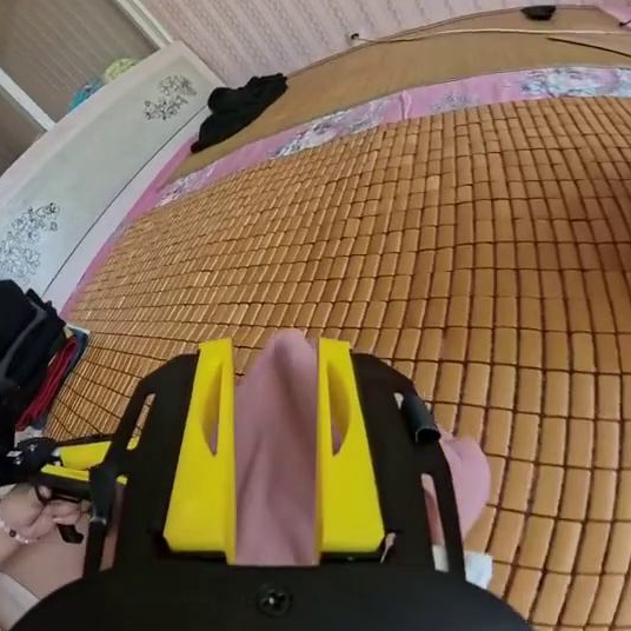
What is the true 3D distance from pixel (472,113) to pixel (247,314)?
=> ~22.2 inches
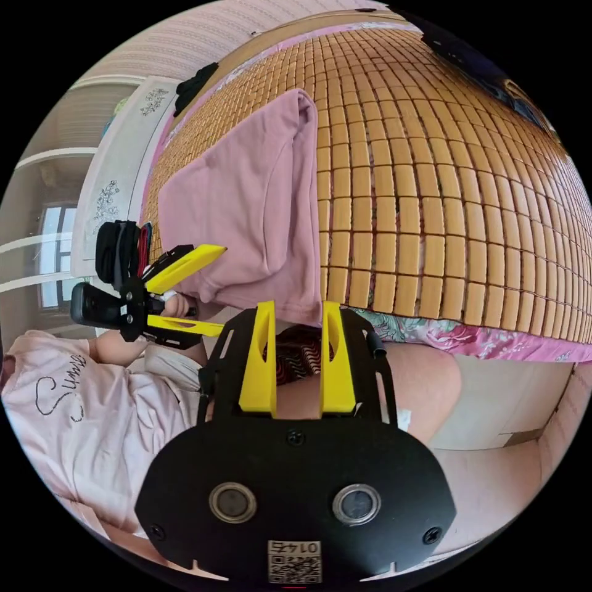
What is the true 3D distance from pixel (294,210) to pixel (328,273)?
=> ~3.6 inches
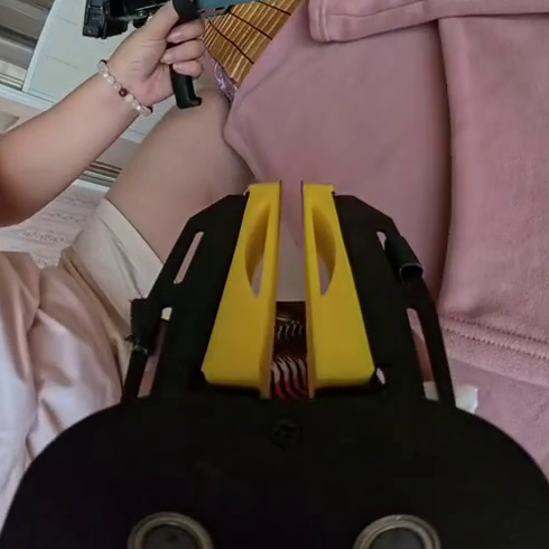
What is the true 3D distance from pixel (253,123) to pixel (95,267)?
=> ~10.1 inches
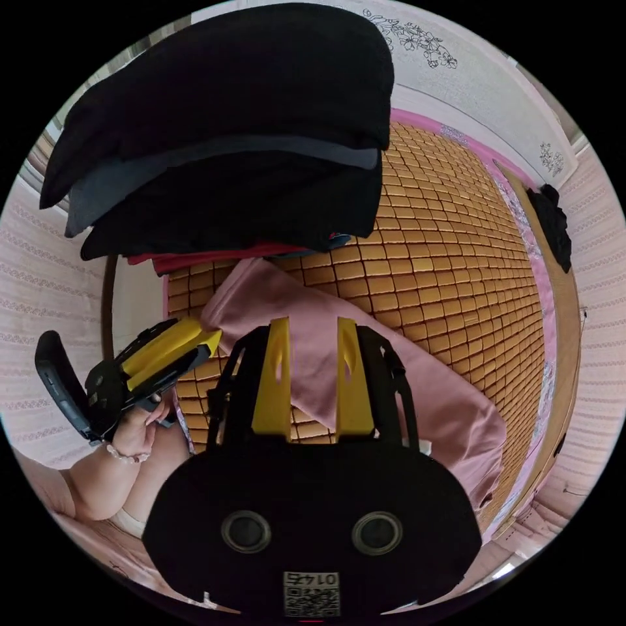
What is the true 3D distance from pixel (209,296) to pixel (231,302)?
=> ~1.6 inches
